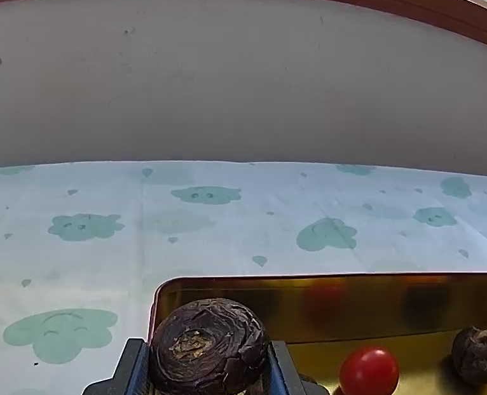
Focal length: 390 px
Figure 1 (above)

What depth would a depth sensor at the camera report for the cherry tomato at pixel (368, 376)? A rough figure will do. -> 16 cm
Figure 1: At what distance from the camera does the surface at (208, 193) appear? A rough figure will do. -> 38 cm
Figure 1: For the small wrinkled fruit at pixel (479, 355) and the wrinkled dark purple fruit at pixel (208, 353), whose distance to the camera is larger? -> The small wrinkled fruit
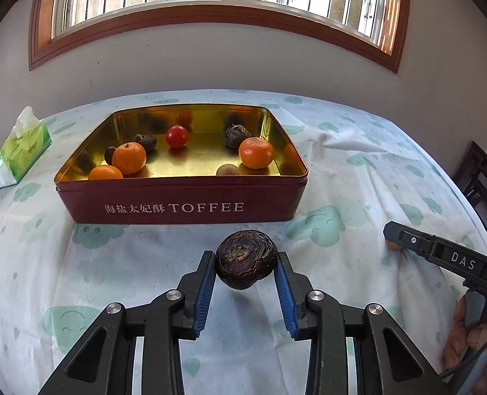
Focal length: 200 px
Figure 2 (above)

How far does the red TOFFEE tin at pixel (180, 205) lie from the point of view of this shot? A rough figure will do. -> 16 cm
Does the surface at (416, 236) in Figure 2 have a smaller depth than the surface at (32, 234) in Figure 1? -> Yes
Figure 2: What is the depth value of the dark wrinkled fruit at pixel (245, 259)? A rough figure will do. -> 11 cm
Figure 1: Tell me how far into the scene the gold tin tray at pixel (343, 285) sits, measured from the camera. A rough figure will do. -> 20 cm
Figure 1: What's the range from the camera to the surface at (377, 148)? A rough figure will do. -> 61 cm
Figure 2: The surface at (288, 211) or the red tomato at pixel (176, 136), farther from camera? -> The red tomato at pixel (176, 136)
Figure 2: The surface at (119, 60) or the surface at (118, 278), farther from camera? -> The surface at (119, 60)
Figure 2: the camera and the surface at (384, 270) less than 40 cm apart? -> Yes
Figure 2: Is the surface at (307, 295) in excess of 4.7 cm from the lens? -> Yes
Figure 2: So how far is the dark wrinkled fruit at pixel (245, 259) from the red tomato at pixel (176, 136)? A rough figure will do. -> 20 cm
